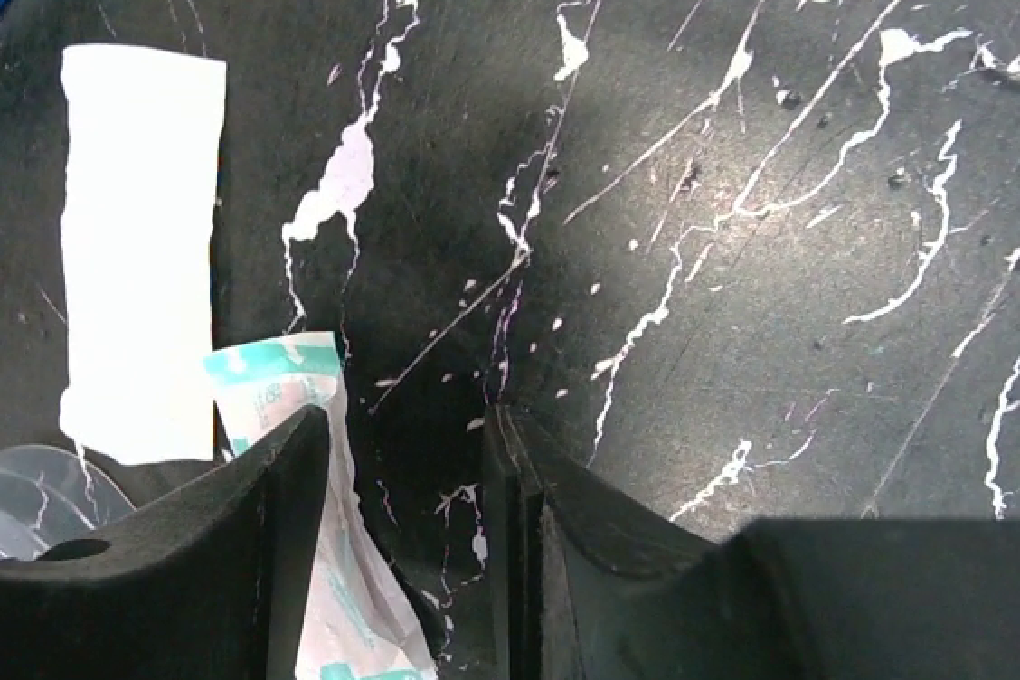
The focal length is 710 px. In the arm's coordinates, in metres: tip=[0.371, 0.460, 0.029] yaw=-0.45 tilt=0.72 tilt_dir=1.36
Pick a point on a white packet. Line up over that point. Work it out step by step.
White packet: pixel (362, 655)
Going straight down, the gripper lands at: (410, 409)
Offset right in the picture: about -0.008 m
Offset up in the picture: about -0.052 m
Picture right, in the arm's axes = (cos(yaw), sin(yaw)) = (cos(-0.45), sin(-0.45)) = (0.900, -0.435)
Picture up, in the arm's axes = (-sin(yaw), cos(yaw)) = (0.435, 0.900)
Move = offset right * picture right + offset up * picture up = -0.008 * (0.900, -0.435) + (-0.052) * (0.435, 0.900) = (-0.030, -0.043) m
Goal = tip + move = (0.371, 0.460) + (-0.030, -0.043) = (0.341, 0.417) m
Length of the move = sqrt((-0.030)^2 + (-0.043)^2) = 0.052 m
Already lined up (within 0.02 m)? 0.052 >= 0.02, so no
